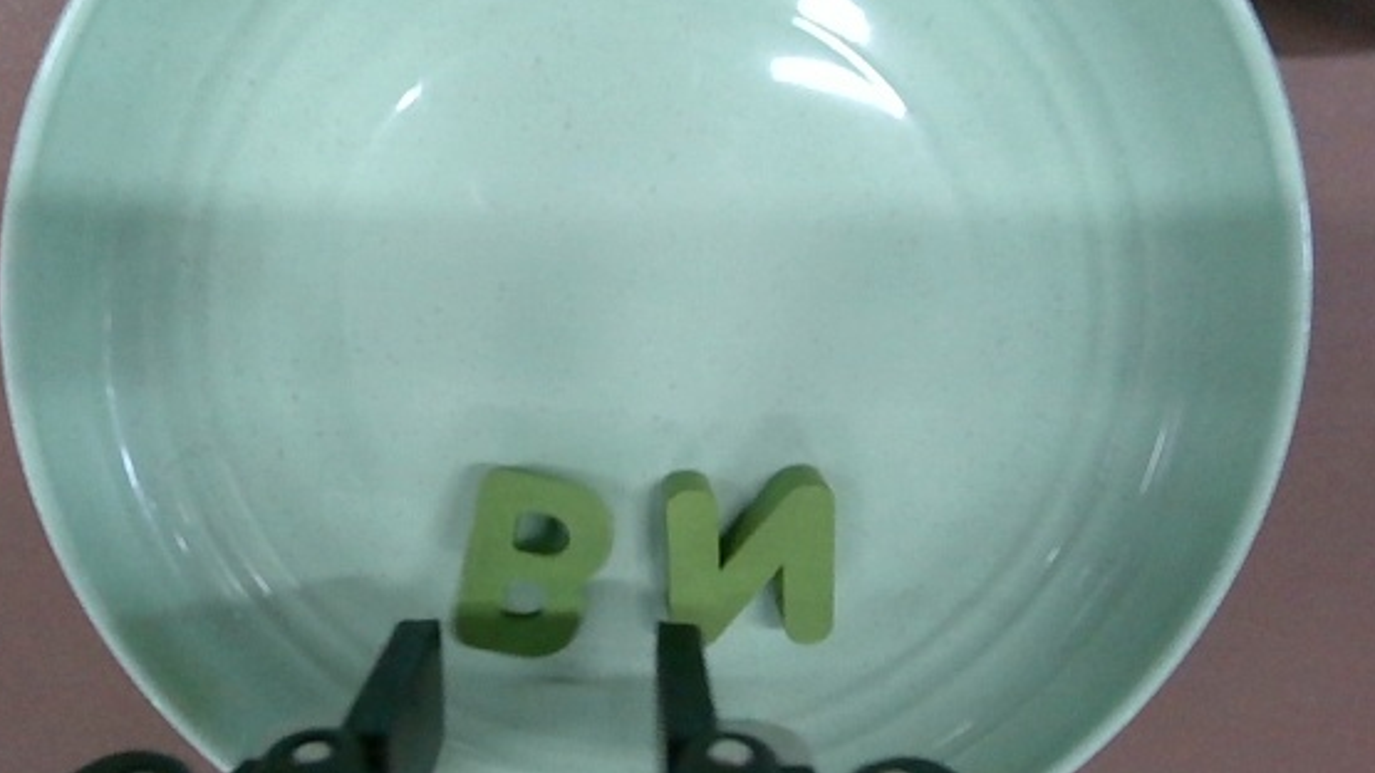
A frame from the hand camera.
narrower than 1 centimeter, the small green letter seen at (543, 531)? Return a boolean.
False

The green plate is how far from the camera in cm?
15.8 centimeters

What's the as-the-crow-flies distance from the small green letter seen at (543, 531) to the green plate seen at (615, 117) in cm?
7.4 centimeters

